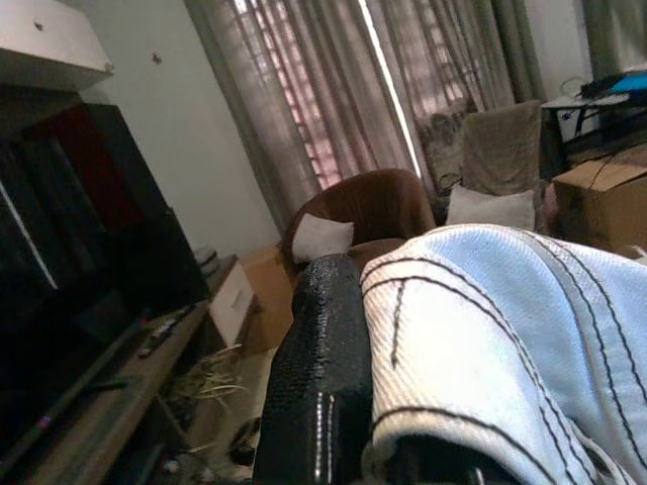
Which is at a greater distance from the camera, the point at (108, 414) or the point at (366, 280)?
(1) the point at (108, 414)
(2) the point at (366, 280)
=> (1) the point at (108, 414)
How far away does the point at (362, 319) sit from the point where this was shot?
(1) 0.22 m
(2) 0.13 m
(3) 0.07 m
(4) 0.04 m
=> (3) 0.07 m
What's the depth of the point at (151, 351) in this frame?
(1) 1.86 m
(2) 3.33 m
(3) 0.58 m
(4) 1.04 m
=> (4) 1.04 m
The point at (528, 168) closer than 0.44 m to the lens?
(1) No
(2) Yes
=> (1) No
